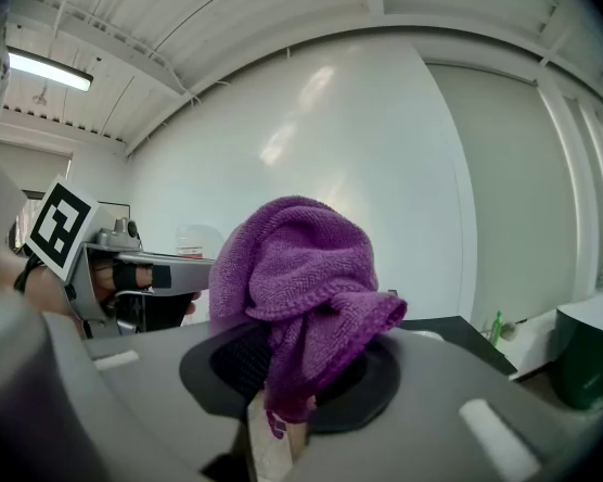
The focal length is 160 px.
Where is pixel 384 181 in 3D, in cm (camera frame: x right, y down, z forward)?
(44.4, -31.0, 78.5)

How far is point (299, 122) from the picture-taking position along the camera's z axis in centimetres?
94.0

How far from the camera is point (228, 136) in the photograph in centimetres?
116.6

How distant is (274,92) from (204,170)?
35.60 inches

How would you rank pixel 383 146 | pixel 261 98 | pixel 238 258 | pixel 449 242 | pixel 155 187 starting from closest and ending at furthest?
1. pixel 238 258
2. pixel 449 242
3. pixel 383 146
4. pixel 261 98
5. pixel 155 187

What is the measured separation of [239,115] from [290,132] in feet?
1.965

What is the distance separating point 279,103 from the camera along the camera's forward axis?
992 mm

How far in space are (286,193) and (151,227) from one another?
6.550 feet

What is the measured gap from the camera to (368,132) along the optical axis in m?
0.797

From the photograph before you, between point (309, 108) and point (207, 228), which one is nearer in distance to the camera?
point (309, 108)

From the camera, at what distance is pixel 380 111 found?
75.9cm

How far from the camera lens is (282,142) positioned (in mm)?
989

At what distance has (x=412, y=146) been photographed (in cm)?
71.5

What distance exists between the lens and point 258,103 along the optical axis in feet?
3.467

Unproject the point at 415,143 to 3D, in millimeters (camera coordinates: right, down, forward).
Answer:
(636, -525, 707)

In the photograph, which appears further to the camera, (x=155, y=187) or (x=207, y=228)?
(x=155, y=187)

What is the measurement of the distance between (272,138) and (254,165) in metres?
0.234

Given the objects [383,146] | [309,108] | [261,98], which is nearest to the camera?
[383,146]

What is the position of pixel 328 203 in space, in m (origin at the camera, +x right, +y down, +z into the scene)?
(0.150, -0.210, 0.898)

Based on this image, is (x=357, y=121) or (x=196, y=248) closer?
(x=357, y=121)

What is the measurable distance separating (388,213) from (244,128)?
123.0 cm

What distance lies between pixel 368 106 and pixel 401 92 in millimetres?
255

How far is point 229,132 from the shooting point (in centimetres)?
116.3
